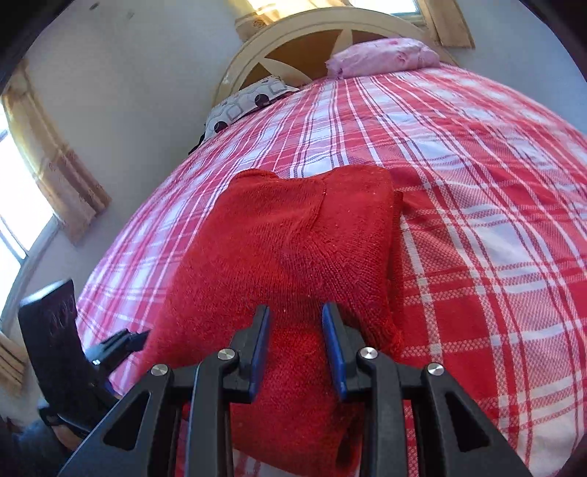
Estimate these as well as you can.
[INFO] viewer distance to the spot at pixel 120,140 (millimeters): 1223
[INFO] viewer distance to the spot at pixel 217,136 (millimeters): 983
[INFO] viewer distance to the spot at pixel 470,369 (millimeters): 82
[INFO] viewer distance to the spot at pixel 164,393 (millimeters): 55
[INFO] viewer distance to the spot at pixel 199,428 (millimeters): 43
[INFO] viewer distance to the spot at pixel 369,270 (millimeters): 132
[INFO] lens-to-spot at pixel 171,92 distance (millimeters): 1370
